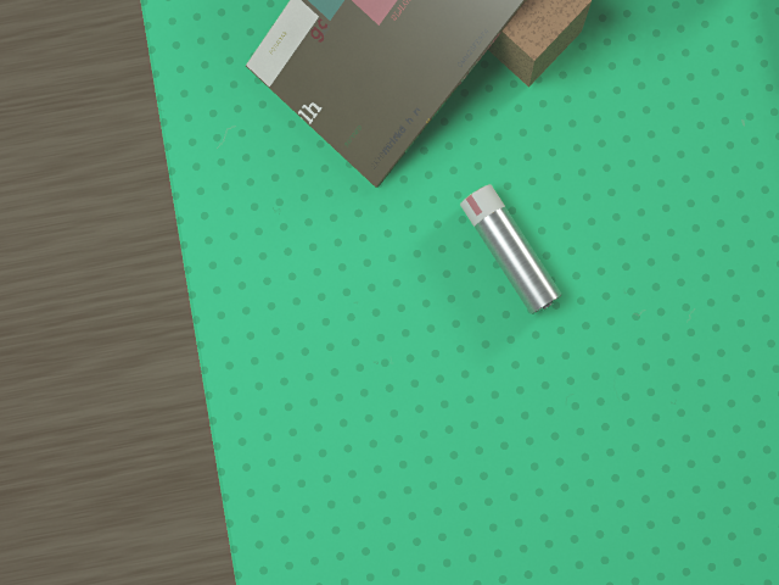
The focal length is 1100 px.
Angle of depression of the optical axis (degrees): 84
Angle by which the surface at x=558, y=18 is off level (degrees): 0
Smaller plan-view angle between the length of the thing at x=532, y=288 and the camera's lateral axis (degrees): 58
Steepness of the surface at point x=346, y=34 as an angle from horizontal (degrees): 27
